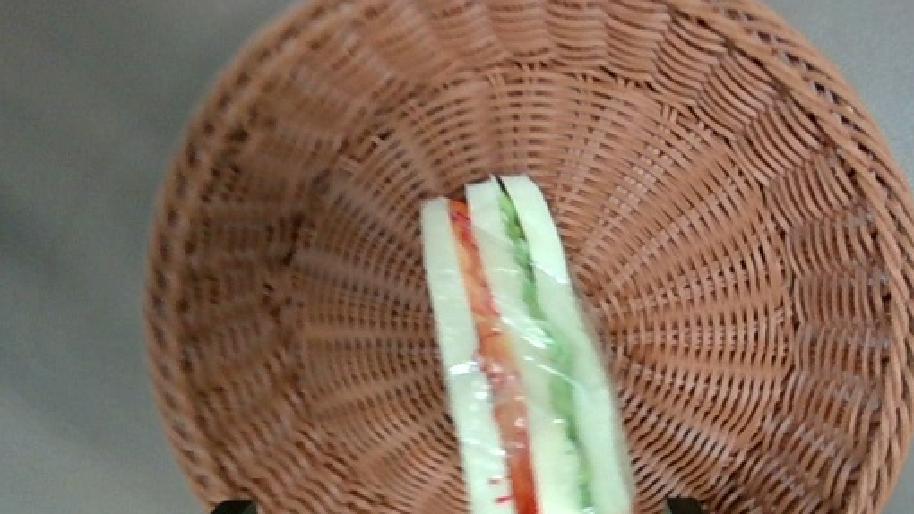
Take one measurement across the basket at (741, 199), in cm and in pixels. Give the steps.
Physical size ≈ 28.8 cm
Edge pixels: (190, 482), (877, 129)
Size in pixels = sqrt((877 - 190)^2 + (482 - 129)^2) = 772 px
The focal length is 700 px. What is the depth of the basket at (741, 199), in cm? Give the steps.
Distance = focal length * physical size / size in pixels = 700 * 28.8 / 772 = 26.1 cm
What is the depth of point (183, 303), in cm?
26.7
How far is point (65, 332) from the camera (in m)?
0.331
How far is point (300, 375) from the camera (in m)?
0.309
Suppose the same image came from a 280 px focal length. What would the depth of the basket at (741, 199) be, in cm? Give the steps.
Distance = focal length * physical size / size in pixels = 280 * 28.8 / 772 = 10.4 cm
